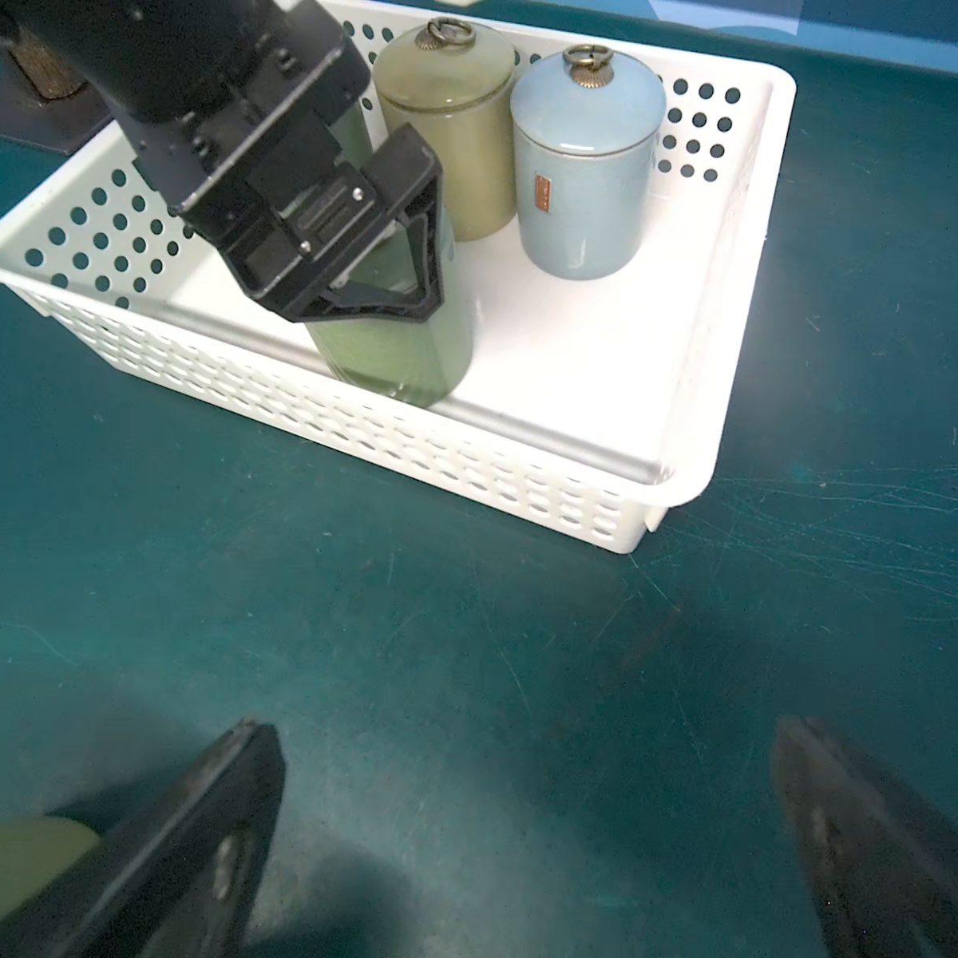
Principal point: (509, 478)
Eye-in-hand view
What translation, in cm, carries the fingertip point onto the blue canister? Express it along the camera axes: x right, y down, z forward. -> 3.6, -21.7, 17.3
